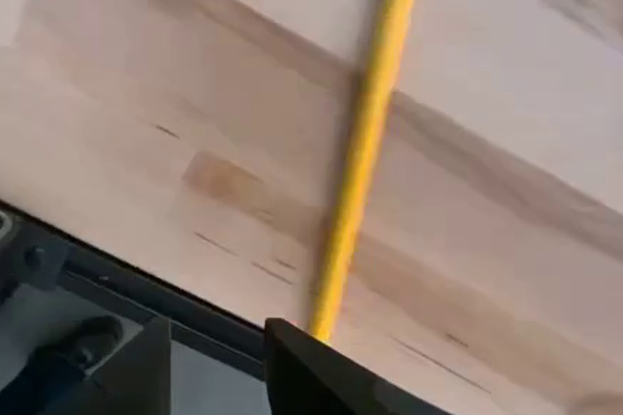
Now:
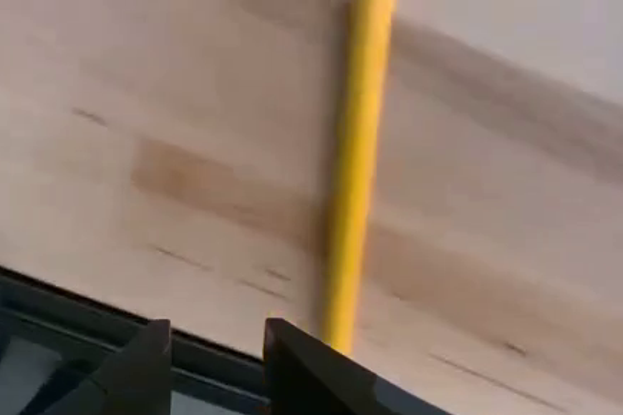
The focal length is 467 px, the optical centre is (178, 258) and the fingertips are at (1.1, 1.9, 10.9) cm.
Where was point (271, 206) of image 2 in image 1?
[287, 212]
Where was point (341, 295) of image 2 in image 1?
[331, 286]
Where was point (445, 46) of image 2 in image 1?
[429, 115]
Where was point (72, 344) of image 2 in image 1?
[113, 301]
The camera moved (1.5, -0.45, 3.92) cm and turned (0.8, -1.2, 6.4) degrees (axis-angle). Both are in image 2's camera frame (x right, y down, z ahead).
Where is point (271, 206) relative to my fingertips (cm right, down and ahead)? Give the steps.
Same point in image 1: (287, 212)
Lens distortion: small
Corrected for the turn = (287, 212) rotated by (-0.8, 1.2, -6.4) degrees = (292, 206)
Shift in x = 292 - 271 = 21 px
Pixels from centre = 292 - 178 = 114 px
Depth = (focal length × move right - pixels from centre × move ahead) / shift = (467 × 1.5 - 114 × 3.92) / 21 = (700.5 - 446.88) / 21 = 253.62 / 21 = 12.1 cm
Right of the camera = (x - centre x) × depth / focal length = (271 - 178) × 12.1 / 467 = 2.4 cm
Down from the camera = (y - centre y) × depth / focal length = (206 - 258) × 12.1 / 467 = -1.3 cm
From the fingertips = (right, down, depth) - fingertips = (2.4, -1.3, 12.1) - (1.1, 1.9, 10.9) = (1.3, -3.2, 1.2) cm
Between the fingers? no
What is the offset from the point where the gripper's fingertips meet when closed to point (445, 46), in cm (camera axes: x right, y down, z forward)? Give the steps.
Same point in image 1: (429, 115)
Lens distortion: small
Corrected for the turn = (429, 115) rotated by (-0.8, 1.2, -6.4) degrees = (423, 93)
Shift in y = 93 - 46 = 47 px
Pixels from centre = 93 - 258 = -165 px
Depth = (focal length × move down - pixels from centre × move ahead) / shift = (467 × (-0.45) - (-165) × 3.92) / 47 = (-210.15 - (-646.8)) / 47 = 436.65 / 47 = 9.3 cm
Right of the camera = (x - centre x) × depth / focal length = (445 - 178) × 9.3 / 467 = 5.3 cm
Down from the camera = (y - centre y) × depth / focal length = (46 - 258) × 9.3 / 467 = -4.2 cm
From the fingertips = (right, down, depth) - fingertips = (5.3, -4.2, 9.3) - (1.1, 1.9, 10.9) = (4.2, -6.1, -1.6) cm
Between the fingers? no
